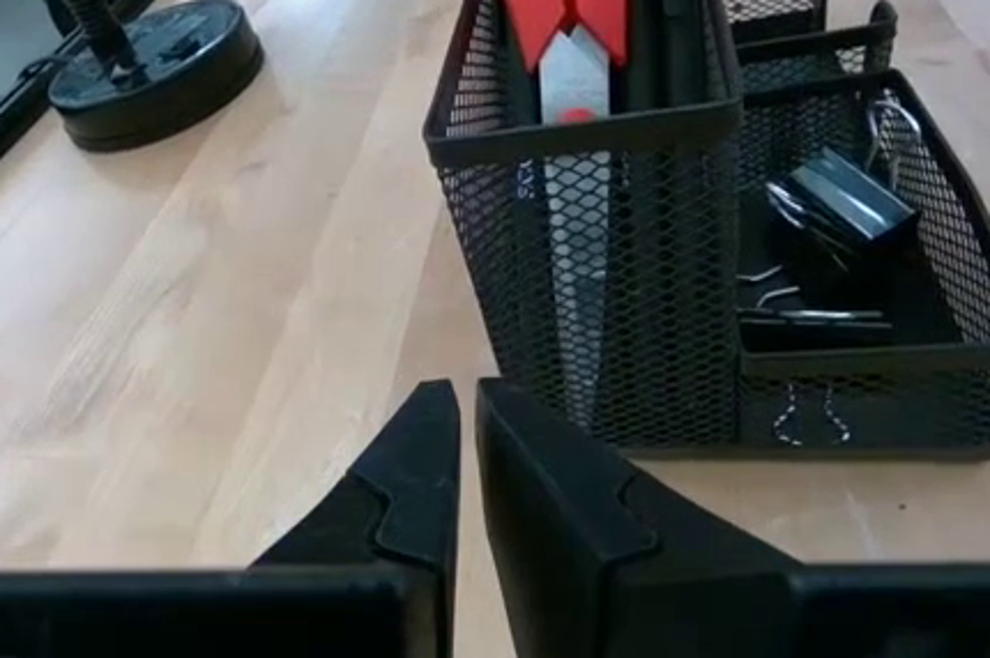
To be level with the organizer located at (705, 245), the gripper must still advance 3.9 centimetres.
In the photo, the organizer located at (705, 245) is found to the right of the gripper.
